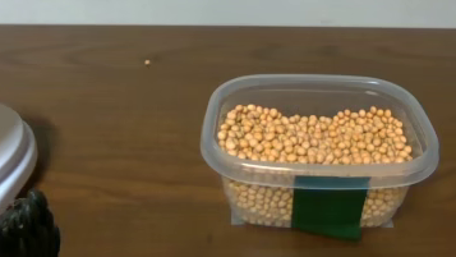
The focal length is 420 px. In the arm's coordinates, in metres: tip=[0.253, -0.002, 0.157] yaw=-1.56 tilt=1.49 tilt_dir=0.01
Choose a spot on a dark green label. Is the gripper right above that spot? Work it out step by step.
Dark green label: at (331, 211)
Spot straight below the gripper: below the image
Offset right in the image: about 0.047 m
Offset up in the image: about 0.136 m
Image right, in the arm's axes = (cos(yaw), sin(yaw)) = (cos(-1.56), sin(-1.56)) = (0.011, -1.000)
Image up, in the arm's axes = (-sin(yaw), cos(yaw)) = (1.000, 0.011)
Move = offset right * image right + offset up * image up = 0.047 * (0.011, -1.000) + 0.136 * (1.000, 0.011) = (0.137, -0.046) m
Goal = tip + move = (0.253, -0.002) + (0.137, -0.046) = (0.390, -0.048) m
Distance to move = sqrt(0.137^2 + (-0.046)^2) = 0.145 m
Lined up (within 0.02 m)? 0.145 >= 0.02, so no
